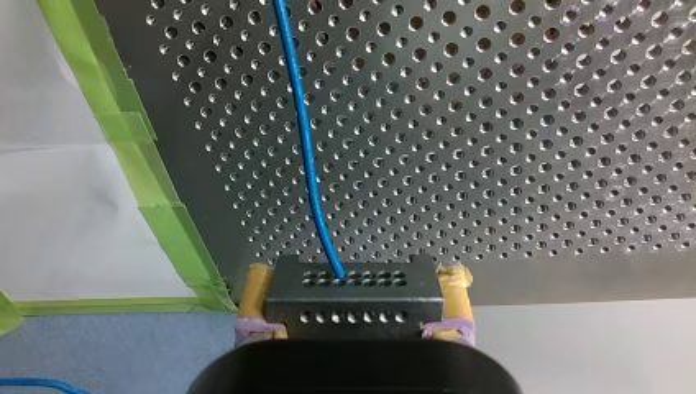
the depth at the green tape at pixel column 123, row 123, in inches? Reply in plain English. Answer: About 15.0 inches.
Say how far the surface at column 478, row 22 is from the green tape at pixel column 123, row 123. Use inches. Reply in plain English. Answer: roughly 10.6 inches
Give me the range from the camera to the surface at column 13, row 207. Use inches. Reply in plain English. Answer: About 18.5 inches from the camera.
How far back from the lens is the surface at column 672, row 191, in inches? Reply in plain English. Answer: It's 14.4 inches away.
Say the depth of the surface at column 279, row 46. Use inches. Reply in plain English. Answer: Approximately 12.8 inches.
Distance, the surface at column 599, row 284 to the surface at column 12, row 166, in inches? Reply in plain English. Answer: Looks like 20.8 inches.
